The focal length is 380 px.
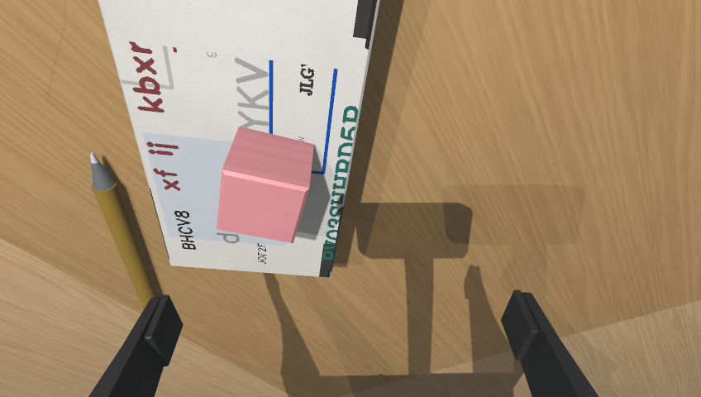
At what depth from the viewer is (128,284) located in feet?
0.771

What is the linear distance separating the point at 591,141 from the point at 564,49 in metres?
0.049

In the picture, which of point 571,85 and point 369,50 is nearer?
point 369,50

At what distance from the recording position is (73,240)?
20.8 cm

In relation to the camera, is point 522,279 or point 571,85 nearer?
point 571,85

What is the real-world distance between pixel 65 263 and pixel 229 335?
0.114 metres

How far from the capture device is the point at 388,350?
0.971 ft

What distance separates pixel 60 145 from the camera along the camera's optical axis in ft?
0.549

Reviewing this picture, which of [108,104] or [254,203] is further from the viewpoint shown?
[108,104]

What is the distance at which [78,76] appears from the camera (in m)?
0.146

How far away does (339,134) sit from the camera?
0.122 m

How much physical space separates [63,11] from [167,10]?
0.212ft

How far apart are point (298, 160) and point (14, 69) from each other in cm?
12.2

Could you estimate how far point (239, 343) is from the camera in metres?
0.286

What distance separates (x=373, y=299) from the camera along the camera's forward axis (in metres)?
0.250

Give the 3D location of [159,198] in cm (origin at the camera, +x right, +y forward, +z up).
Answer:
(-7.0, 13.9, 0.0)

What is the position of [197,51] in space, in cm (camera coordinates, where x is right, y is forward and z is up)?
(-4.2, 10.4, 4.0)
